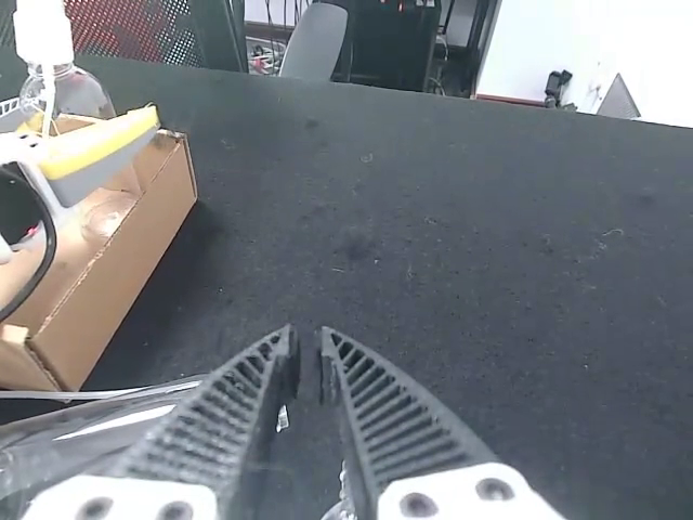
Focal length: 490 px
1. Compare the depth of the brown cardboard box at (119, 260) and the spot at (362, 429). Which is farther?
brown cardboard box at (119, 260)
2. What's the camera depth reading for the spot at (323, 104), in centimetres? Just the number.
38.0
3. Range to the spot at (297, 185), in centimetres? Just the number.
32.0
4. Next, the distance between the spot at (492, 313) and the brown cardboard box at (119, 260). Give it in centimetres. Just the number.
19.3
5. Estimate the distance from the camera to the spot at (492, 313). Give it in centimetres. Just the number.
26.0
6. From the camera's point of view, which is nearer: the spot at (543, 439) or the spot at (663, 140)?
spot at (543, 439)
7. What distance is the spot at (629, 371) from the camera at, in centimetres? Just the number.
24.1
